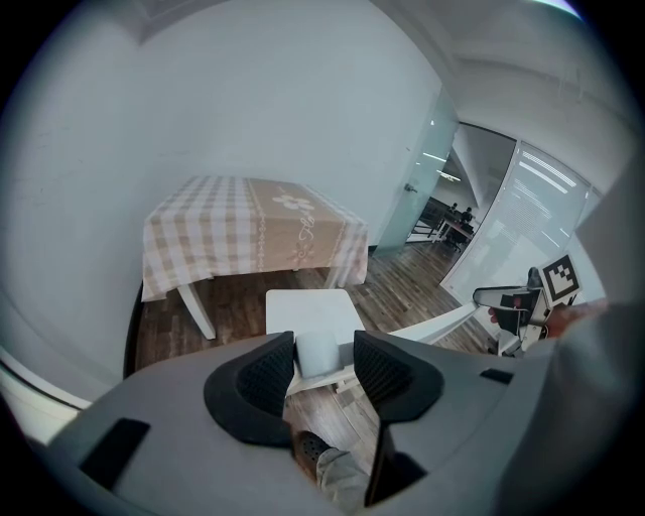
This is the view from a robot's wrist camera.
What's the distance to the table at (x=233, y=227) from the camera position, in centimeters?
40.1 cm
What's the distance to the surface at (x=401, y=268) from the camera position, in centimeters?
200.0 cm
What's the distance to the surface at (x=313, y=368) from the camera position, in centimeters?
8.8 cm
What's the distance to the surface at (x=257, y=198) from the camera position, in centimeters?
55.4 cm
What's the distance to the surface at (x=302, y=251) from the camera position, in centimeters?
58.4 cm
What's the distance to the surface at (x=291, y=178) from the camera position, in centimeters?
101.8 cm
